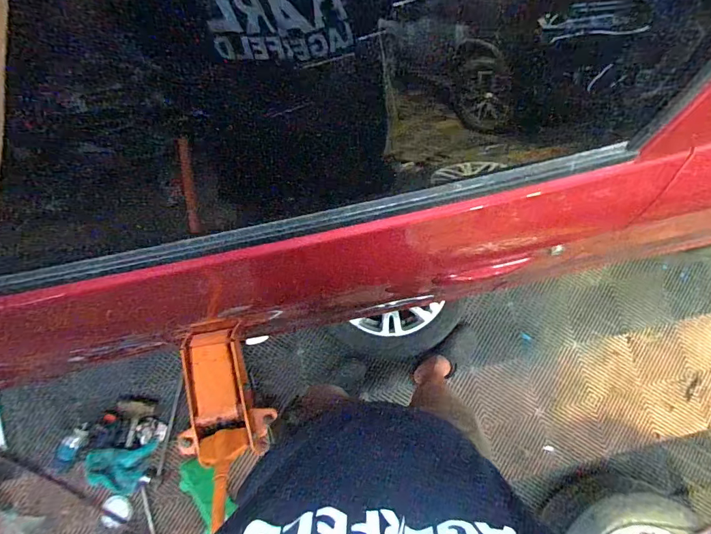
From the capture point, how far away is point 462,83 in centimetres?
51.6

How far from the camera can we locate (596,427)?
60.94 inches

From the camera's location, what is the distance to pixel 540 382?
1.578 metres

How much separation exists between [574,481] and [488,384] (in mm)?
423

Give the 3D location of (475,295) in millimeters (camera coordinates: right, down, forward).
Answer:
(441, 104, 1532)

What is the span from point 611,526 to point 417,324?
0.898 metres

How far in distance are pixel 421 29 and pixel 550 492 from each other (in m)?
1.566

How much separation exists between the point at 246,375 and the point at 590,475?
1.242 meters

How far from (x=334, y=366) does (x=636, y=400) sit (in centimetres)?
114.0

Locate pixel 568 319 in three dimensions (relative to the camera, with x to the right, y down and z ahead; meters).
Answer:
(0.810, 0.201, 1.595)

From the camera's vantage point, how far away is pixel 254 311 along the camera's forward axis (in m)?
1.455

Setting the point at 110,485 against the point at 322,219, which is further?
the point at 110,485

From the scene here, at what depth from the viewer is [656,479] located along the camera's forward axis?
1.437 metres

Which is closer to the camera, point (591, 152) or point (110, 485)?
point (591, 152)

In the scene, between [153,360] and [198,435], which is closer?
[198,435]

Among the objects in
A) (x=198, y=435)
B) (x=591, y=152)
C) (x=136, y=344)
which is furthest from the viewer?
(x=136, y=344)

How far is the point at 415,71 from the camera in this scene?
51.8cm

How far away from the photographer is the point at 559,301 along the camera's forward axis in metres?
1.596

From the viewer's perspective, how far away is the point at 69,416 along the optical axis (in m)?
1.488

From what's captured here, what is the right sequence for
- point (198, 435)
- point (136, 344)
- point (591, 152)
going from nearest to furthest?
point (591, 152) → point (198, 435) → point (136, 344)

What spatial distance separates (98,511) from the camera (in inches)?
57.05

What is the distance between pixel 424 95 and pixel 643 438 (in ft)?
5.375

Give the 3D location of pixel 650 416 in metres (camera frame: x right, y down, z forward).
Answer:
(1.097, 0.554, 1.556)
